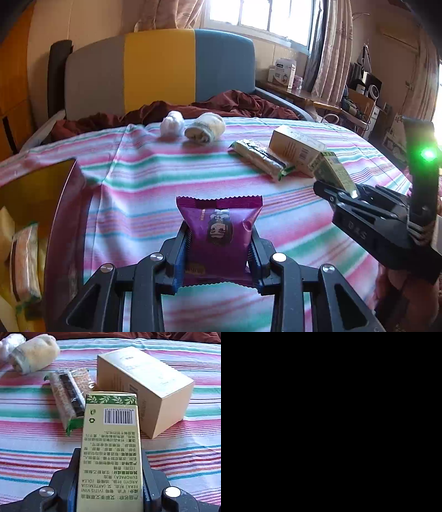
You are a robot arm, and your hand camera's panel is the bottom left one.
Give me the depth of the flat biscuit pack at [69, 399]. A rough figure will do. Around 8 in
Please report the distance between the lens and the beige box at [148, 386]. A rough figure will do. Around 7 in
Please determine how far apart the beige box at [148, 386] and the flat biscuit pack at [69, 399] are. A rough figure will do. Around 3 in
The slim green carton at [111, 454] vs the spot at pixel [189, 371]: is the first one farther from the camera? Yes or no? No
The slim green carton at [111, 454] to the spot at pixel [27, 375], how far? A rough figure will do. Around 9 in
Could you estimate how far the spot at pixel [50, 380] is from the camera? A rough figure will do. Around 9 in
